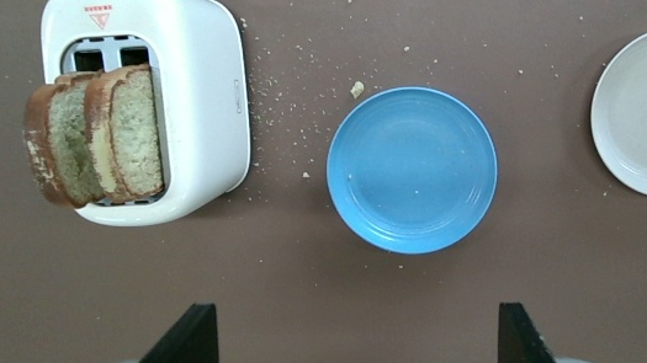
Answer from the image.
Question: How far must the jaws travel forward to reach the level of the bread slice near 118,100? Give it in metres. Leave out the unit.
Answer: 0.205

Question: How far must you still advance to be level with the white toaster? Give it in metres. Leave out the unit.
Answer: 0.254

Question: Compute the lateral displacement of the bread slice near 118,100 from the center of the fingertips. Give it in metres. Leave out the unit. Use signs: + is right.
Answer: -0.197

Question: What's the approach distance from the fingertips to the blue plate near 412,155? Give it in metres. Leave out the unit.
Answer: 0.407

Question: how far left-right is the white toaster relative to the hand
Give it in metres. Leave out the unit. Count right as positive.
Answer: -0.232

Question: How much left-right adjustment before the fingers are lined up with the blue plate? Give it in metres. Leave out the unit. Count right as positive.
Answer: +0.036

